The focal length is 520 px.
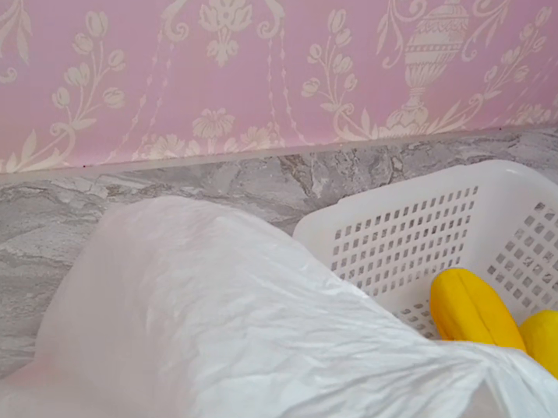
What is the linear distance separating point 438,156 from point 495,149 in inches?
3.65

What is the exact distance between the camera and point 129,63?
1.809ft

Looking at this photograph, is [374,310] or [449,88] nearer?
[374,310]

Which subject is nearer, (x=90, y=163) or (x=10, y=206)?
(x=10, y=206)

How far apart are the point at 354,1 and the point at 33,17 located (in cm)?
33.5

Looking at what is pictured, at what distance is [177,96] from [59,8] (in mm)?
147

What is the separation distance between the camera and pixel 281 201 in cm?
58.9

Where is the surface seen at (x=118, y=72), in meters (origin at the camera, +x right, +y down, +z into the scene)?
(-0.171, -0.132, 0.552)

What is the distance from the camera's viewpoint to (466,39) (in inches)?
27.88

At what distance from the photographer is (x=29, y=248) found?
1.538 ft

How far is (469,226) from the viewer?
1.699 feet

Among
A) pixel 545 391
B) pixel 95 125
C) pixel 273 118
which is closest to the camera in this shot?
pixel 545 391

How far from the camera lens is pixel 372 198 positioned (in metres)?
0.435

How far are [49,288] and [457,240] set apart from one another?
379mm

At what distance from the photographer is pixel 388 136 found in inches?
29.93

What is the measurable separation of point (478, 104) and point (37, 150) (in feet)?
1.940

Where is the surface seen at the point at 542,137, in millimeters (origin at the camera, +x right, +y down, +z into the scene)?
(367, -89, 805)

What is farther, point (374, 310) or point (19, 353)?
point (19, 353)

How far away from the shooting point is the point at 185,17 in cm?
54.8

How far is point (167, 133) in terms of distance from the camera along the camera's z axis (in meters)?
0.617

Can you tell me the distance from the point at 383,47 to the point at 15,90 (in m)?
0.418

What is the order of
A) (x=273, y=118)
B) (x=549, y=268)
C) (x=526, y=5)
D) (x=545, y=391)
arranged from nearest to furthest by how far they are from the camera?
1. (x=545, y=391)
2. (x=549, y=268)
3. (x=273, y=118)
4. (x=526, y=5)

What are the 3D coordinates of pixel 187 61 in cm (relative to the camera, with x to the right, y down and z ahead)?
(-10.1, -14.6, 57.5)
